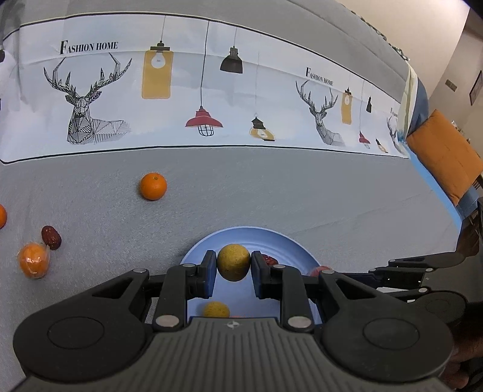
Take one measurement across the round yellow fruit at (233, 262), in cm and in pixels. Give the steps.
True span: about 2.6 cm
Edges: (233, 243), (233, 281)
Span in the image = 281 - 243 = 38 px
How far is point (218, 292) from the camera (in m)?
0.240
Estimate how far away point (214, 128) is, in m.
0.449
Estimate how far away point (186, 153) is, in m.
0.384
